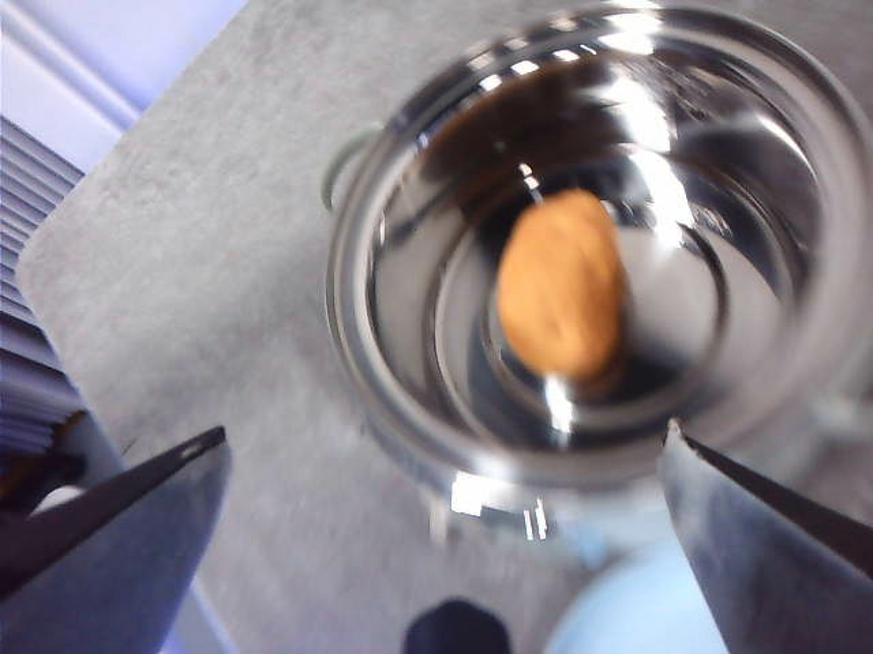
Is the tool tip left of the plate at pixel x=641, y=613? yes
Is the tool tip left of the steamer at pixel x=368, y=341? no
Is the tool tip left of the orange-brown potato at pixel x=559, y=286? yes
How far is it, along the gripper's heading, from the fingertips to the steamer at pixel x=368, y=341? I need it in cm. 15.5
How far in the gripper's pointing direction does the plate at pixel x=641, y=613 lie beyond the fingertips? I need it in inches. 4.6
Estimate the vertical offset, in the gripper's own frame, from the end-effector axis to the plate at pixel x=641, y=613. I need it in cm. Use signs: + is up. -17.1
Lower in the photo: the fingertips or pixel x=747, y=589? pixel x=747, y=589
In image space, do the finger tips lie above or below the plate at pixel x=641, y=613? above
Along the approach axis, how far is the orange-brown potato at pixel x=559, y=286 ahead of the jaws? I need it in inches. 6.1
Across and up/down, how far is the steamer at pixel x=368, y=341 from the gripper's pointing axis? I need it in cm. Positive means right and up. (-3.7, -4.1)
